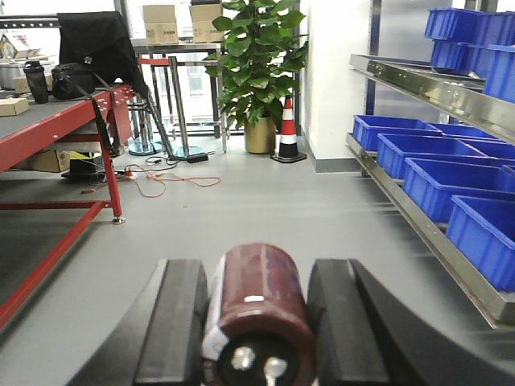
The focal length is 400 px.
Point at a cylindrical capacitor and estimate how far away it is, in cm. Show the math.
Location: (261, 314)
Edge pixels: (208, 314), (306, 314)
Apparent span = 306 − 208 = 98 px
True span ≈ 2.3 cm
Distance from the camera = focal length × true span ÷ apparent span = 400 × 2.3 ÷ 98 = 9.4 cm
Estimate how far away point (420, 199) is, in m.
1.696
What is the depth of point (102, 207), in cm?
241.0
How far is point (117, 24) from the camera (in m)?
2.331
